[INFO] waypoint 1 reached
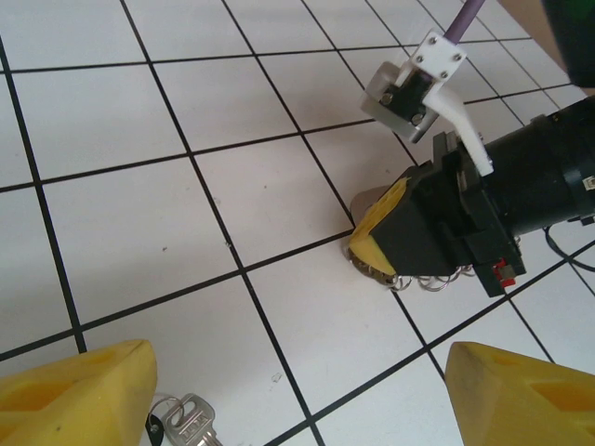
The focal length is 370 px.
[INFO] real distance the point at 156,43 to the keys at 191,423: 30.3 cm
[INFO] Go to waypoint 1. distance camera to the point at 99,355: 8.2 cm
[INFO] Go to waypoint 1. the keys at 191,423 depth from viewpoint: 19.5 cm
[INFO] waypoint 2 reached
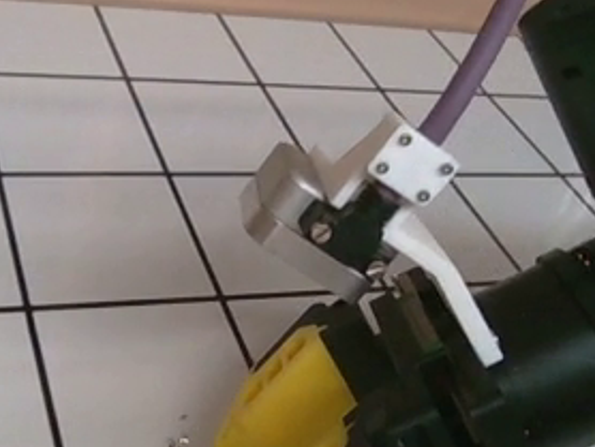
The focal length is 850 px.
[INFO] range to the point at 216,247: 46.0 cm
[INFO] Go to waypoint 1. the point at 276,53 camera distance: 36.7 cm
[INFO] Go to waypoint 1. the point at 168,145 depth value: 27.5 cm
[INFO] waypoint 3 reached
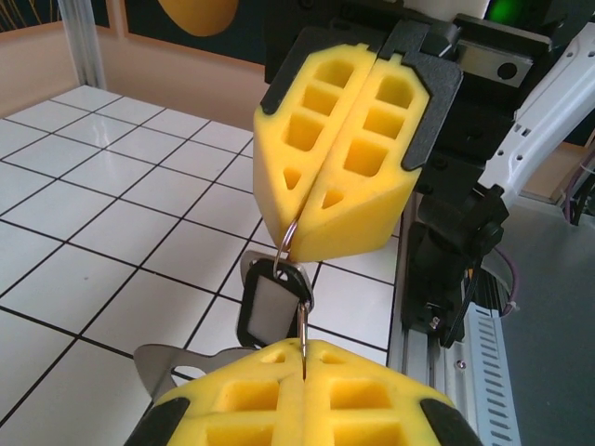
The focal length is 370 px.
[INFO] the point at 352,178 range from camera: 9.8 cm
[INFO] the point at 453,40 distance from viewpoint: 11.6 cm
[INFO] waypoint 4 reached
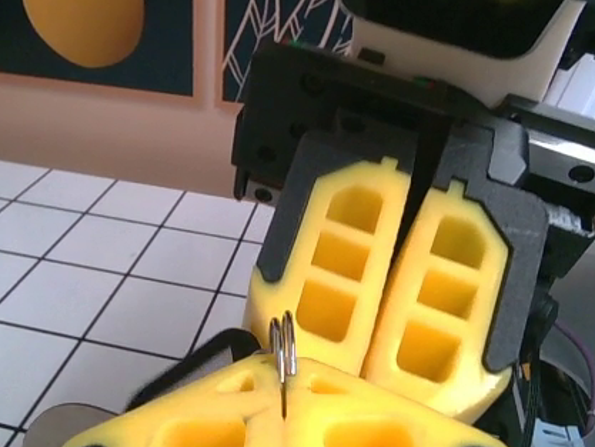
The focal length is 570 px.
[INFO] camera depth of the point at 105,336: 52.0 cm
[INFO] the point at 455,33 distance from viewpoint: 12.4 cm
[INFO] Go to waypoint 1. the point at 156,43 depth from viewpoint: 32.2 cm
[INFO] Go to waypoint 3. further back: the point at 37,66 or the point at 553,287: the point at 37,66
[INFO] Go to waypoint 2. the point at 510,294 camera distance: 26.8 cm
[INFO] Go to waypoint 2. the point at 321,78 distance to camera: 64.2 cm
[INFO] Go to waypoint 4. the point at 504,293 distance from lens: 11.6 cm
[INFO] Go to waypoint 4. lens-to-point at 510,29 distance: 11.7 cm
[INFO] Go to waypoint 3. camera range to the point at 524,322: 45.5 cm
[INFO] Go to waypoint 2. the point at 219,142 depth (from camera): 53.6 cm
